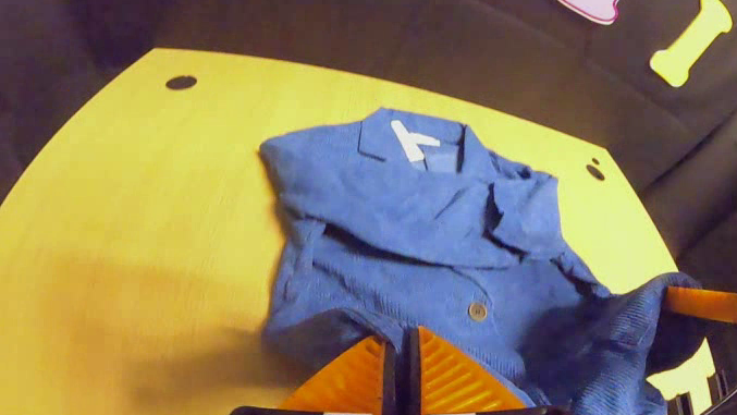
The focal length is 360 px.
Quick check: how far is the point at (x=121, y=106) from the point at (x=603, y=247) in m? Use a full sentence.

The distance of the point at (x=121, y=106) from the point at (x=603, y=247) is about 0.840 metres.

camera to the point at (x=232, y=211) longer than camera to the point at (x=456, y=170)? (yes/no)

no

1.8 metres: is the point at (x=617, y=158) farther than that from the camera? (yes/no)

no

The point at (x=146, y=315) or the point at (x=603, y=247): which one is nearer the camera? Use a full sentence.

Of the two, the point at (x=146, y=315) and the point at (x=603, y=247), the one nearest the camera is the point at (x=146, y=315).

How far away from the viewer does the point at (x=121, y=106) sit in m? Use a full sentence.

In this image, the depth of the point at (x=121, y=106) is roughly 0.456 metres.

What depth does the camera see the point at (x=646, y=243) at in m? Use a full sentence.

The point at (x=646, y=243) lies at roughly 0.505 metres from the camera.

